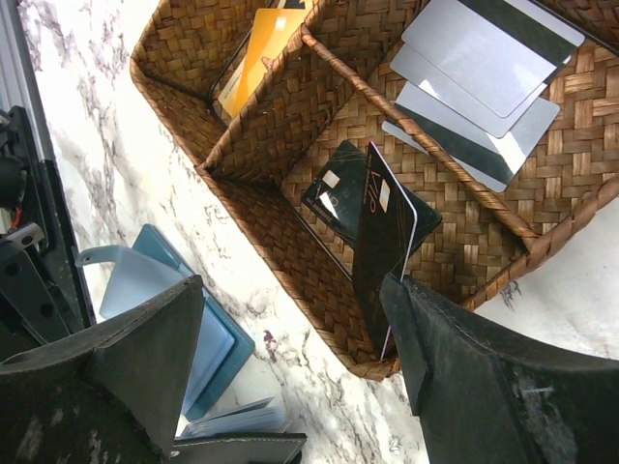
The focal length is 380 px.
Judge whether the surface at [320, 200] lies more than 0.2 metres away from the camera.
Yes
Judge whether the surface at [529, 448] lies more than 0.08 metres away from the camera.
No
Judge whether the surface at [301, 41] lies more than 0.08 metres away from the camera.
Yes
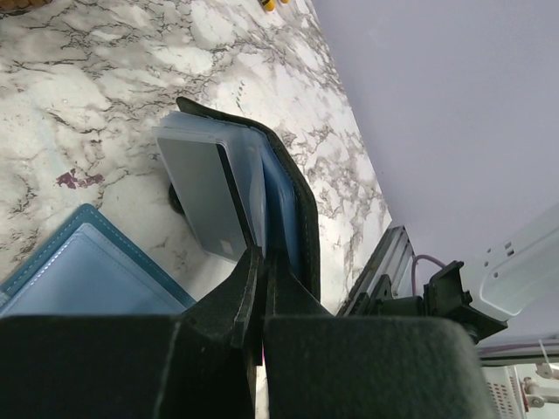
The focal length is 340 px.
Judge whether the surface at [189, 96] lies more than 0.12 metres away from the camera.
Yes
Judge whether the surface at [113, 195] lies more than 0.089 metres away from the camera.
Yes
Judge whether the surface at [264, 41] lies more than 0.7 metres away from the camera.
No
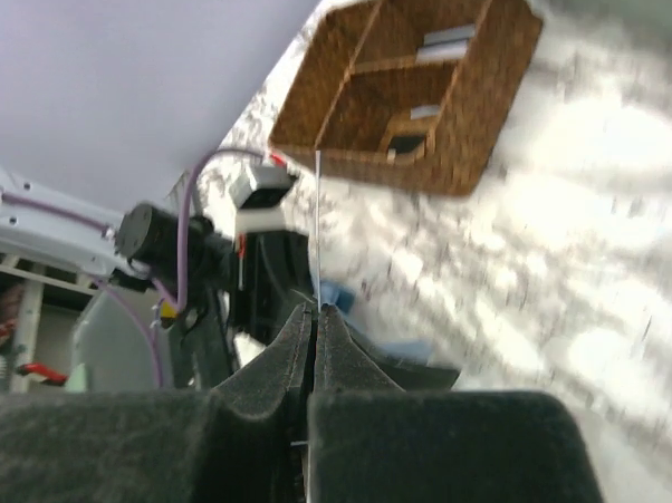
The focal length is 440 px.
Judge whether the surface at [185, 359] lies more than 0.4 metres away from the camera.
Yes
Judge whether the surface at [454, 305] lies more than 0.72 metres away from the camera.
No
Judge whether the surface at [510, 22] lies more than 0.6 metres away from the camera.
No
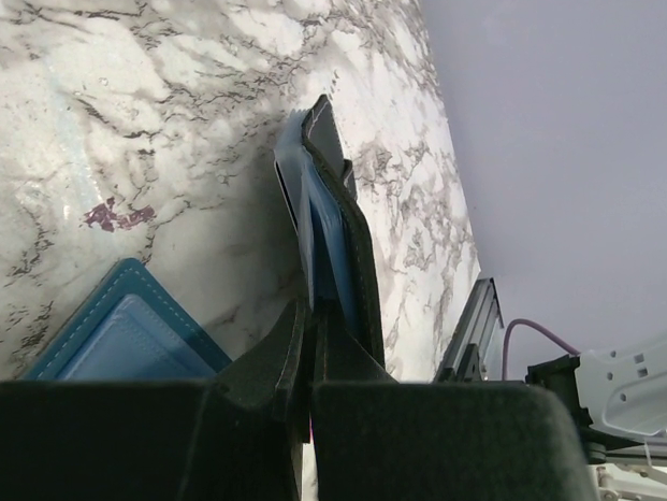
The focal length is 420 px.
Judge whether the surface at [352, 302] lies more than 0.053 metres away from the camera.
Yes
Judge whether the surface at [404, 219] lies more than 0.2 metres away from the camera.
Yes
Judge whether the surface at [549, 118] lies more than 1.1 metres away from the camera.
No
